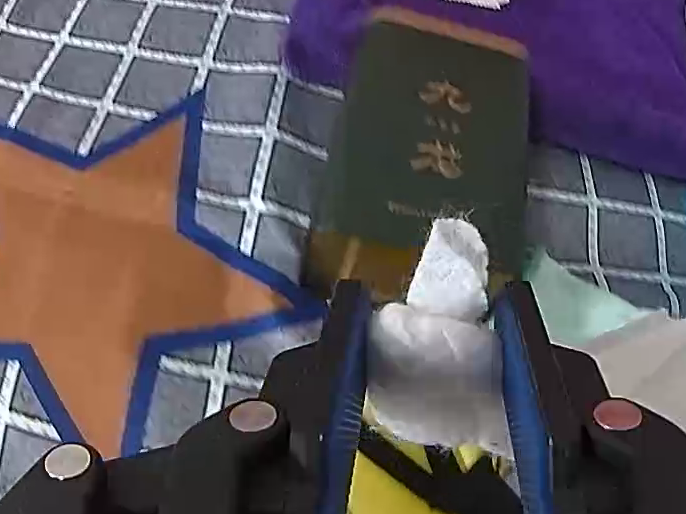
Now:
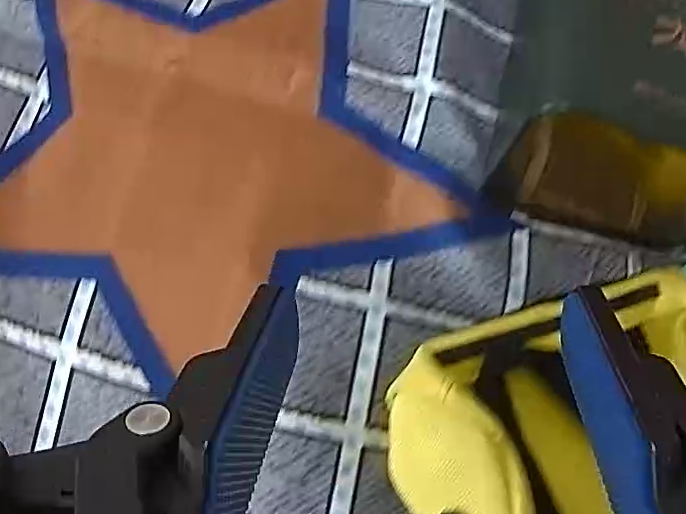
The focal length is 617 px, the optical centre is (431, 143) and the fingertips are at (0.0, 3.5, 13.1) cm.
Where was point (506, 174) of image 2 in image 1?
[318, 272]
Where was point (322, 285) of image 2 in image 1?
[178, 362]
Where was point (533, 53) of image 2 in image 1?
[329, 176]
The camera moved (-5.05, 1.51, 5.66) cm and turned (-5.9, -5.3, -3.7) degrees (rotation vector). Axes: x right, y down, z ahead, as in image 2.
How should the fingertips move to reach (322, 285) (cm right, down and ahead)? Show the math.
In image 1: (178, 362)
Lens distortion: too large to triangulate
Depth ≈ 17.4 cm
Right of the camera ≈ -3.2 cm
Down from the camera ≈ 4.1 cm
From the fingertips = (right, down, depth) - fingertips = (-3.2, 4.1, 17.4) - (0.0, 3.5, 13.1) = (-3.2, 0.6, 4.3) cm
Between the fingers? no
